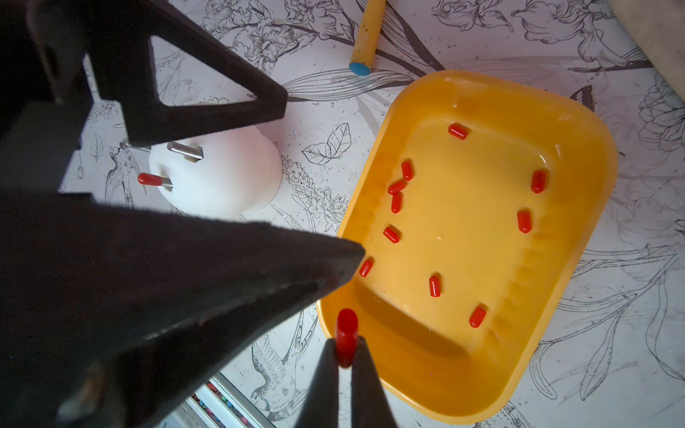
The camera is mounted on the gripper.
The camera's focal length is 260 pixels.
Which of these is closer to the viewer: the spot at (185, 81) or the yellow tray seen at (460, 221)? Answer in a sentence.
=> It's the yellow tray seen at (460, 221).
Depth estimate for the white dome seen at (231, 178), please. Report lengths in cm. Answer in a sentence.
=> That's 24.8 cm.
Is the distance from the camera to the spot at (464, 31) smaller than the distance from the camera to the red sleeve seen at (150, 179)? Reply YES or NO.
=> NO
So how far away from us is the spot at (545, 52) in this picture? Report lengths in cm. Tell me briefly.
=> 24.1 cm or so.
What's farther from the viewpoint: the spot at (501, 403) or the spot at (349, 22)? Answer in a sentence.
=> The more distant is the spot at (349, 22).
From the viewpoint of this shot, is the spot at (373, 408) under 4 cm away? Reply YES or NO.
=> NO
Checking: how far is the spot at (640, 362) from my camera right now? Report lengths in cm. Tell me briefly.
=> Maybe 21.4 cm.
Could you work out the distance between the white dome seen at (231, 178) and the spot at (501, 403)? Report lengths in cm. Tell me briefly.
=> ~27.9 cm
